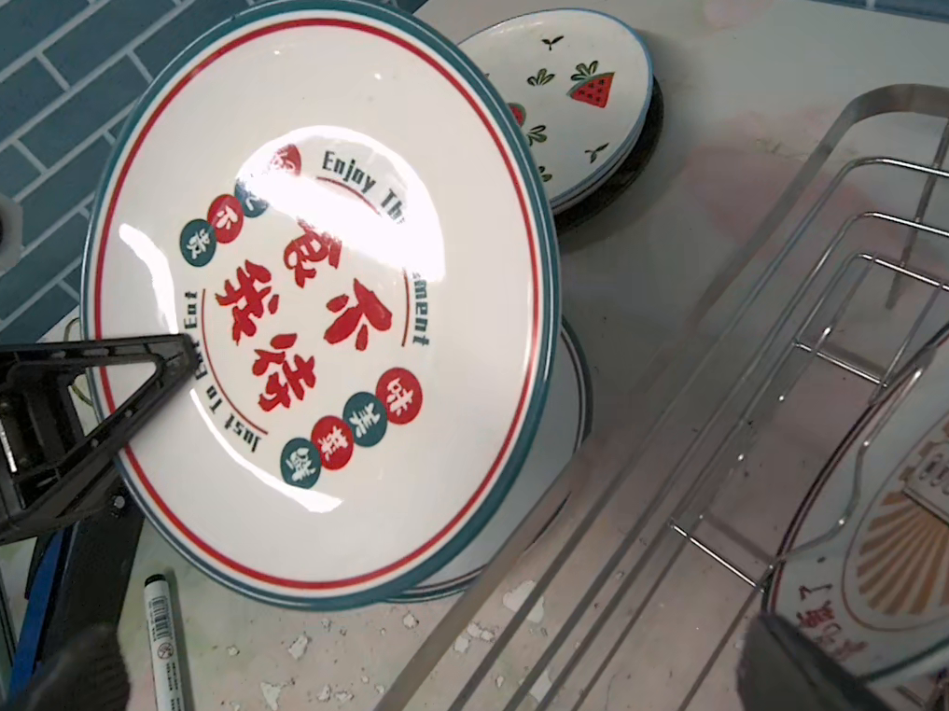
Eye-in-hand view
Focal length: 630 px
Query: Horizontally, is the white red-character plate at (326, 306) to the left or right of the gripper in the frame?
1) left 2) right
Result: 1)
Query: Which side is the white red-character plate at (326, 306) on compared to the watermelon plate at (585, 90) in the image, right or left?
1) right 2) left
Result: 2)
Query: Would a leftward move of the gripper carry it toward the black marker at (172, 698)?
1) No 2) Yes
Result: 2)
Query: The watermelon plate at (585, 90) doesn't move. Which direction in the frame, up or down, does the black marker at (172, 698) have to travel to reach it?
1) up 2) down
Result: 1)
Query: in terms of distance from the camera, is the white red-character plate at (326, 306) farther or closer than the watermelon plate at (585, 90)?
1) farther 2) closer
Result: 2)
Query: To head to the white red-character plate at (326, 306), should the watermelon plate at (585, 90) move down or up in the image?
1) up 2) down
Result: 2)
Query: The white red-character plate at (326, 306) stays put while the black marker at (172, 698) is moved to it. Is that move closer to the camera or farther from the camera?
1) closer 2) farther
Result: 1)
